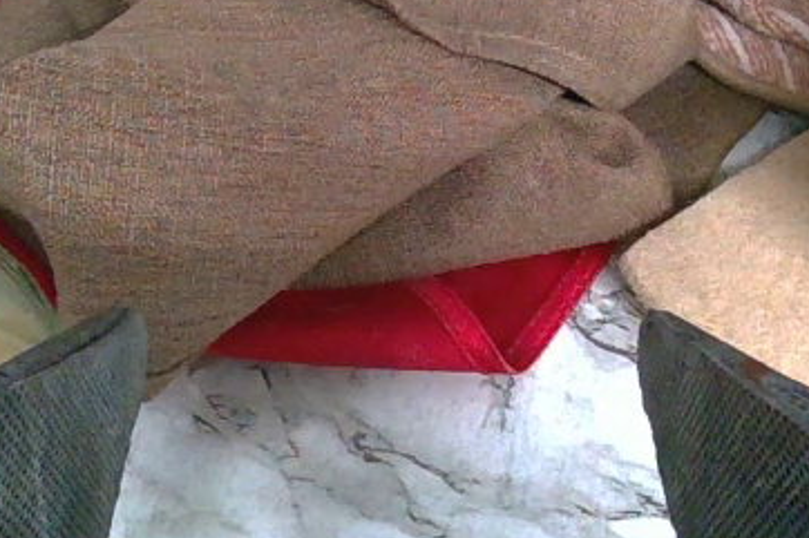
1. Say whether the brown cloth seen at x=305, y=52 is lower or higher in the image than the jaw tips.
The brown cloth seen at x=305, y=52 is higher in the image.
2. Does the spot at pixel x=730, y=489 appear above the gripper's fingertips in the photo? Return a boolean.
False.
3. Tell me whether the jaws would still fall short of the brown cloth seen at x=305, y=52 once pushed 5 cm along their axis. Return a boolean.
true
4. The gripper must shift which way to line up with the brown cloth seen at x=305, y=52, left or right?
Going by the photo, left.
